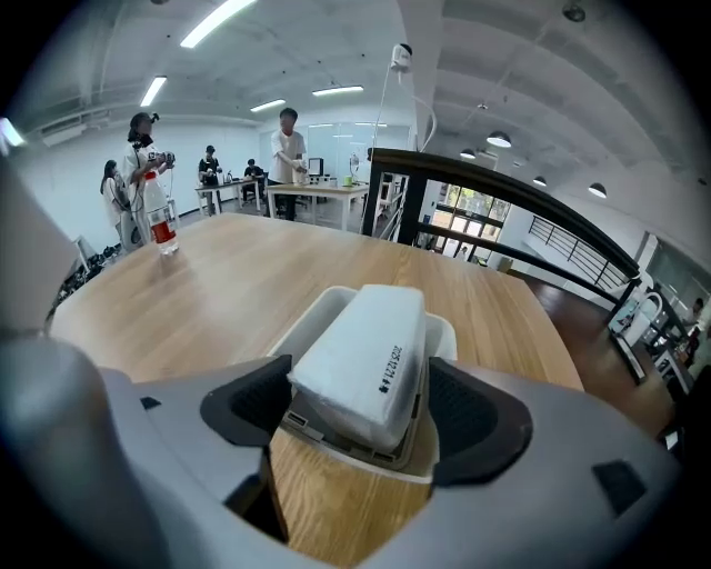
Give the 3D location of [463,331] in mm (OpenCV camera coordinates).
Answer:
(153, 75, 213)

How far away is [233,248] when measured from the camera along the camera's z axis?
0.346 m

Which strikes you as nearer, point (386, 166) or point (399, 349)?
point (399, 349)

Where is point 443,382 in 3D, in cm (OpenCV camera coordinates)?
(3.9, 4.7, 6.4)

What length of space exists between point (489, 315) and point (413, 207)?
411mm

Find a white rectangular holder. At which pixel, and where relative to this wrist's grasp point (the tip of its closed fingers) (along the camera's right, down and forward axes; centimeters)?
(321,317), offset (-2.3, -2.1, 3.1)

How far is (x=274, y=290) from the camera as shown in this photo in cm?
24.4

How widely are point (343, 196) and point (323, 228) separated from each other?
1.052 m

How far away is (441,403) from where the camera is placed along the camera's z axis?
6.3 cm

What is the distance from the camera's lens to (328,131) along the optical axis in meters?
3.821

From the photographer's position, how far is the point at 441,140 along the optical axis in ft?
13.223

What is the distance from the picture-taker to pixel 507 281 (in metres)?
0.353

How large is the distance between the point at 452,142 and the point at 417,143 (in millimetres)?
1587

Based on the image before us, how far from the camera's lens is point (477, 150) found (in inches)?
148.87

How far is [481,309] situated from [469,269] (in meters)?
0.154

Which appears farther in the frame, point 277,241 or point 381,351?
point 277,241

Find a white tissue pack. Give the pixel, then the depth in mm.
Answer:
(366, 357), 74 mm

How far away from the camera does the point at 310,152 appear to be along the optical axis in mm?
4163
